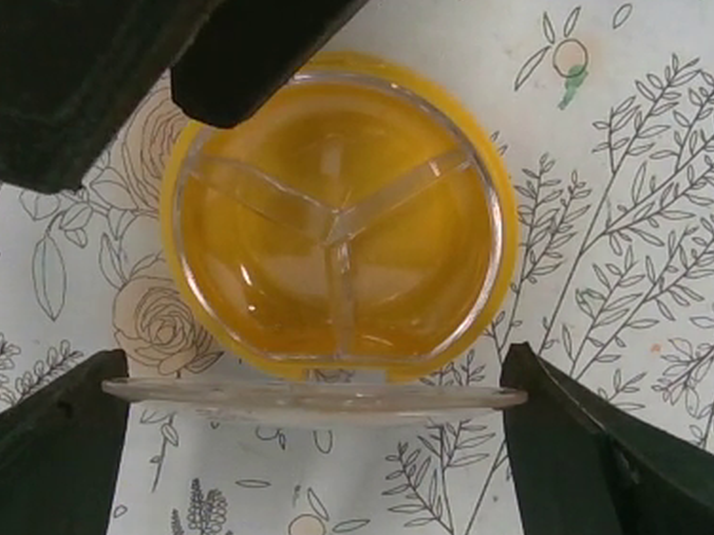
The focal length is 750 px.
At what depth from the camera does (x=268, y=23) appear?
0.358 feet

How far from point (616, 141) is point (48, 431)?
137mm

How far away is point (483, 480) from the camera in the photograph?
0.614 feet

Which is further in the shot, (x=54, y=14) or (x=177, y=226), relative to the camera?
(x=177, y=226)

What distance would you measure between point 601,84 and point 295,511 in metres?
0.127

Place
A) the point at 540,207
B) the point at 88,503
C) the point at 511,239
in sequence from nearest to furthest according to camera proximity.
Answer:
the point at 88,503
the point at 511,239
the point at 540,207

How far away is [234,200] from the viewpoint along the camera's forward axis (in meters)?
0.162

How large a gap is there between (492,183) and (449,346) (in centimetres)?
3.5

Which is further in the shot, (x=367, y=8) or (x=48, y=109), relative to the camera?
(x=367, y=8)

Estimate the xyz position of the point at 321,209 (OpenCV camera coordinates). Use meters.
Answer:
(-0.008, -0.013, 0.162)

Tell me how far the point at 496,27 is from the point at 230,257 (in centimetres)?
8.0

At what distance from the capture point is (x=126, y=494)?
0.620 ft

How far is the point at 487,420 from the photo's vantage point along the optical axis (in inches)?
7.28

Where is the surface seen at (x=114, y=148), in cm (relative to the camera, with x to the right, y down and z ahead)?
(-5.8, -2.8, 17.7)

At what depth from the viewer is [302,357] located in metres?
0.162

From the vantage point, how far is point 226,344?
0.161 metres

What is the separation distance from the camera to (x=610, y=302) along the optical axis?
180mm

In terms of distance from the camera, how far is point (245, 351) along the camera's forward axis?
6.34 inches

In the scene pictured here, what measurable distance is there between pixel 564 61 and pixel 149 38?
0.410 ft

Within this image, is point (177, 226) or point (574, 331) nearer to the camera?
point (177, 226)

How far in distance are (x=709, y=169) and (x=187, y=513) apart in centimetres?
15.3

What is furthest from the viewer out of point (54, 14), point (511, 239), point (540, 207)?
point (540, 207)

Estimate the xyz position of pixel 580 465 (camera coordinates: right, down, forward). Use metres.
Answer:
(0.031, 0.027, 0.104)
